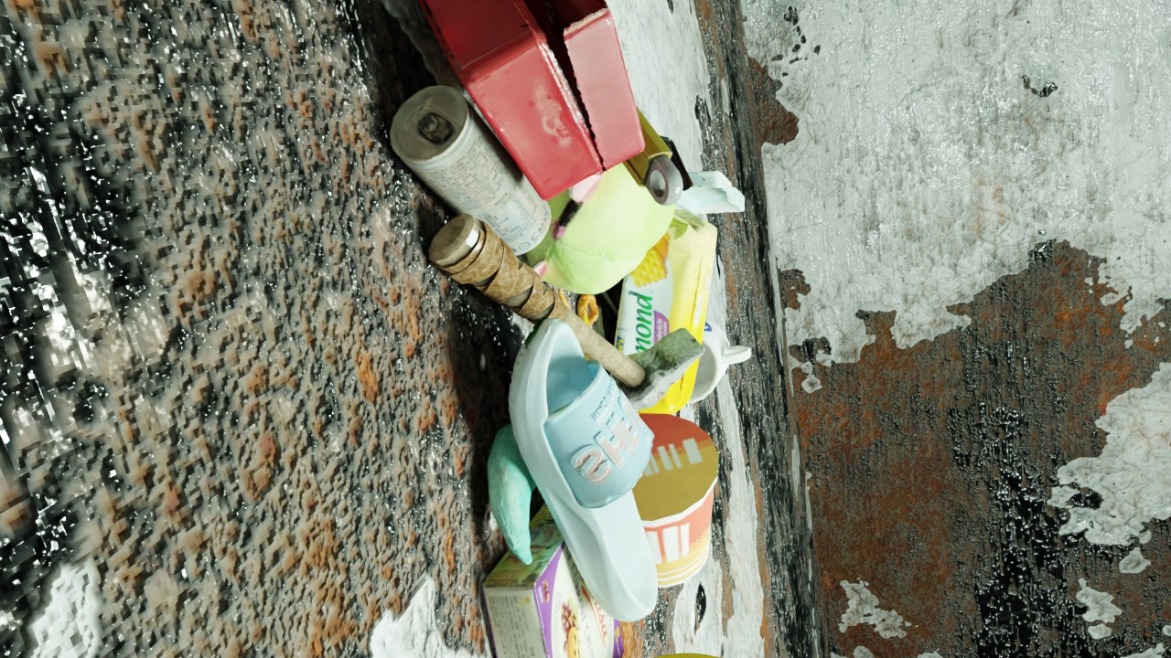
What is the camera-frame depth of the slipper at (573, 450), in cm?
59.8
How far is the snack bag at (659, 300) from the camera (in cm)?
87.8
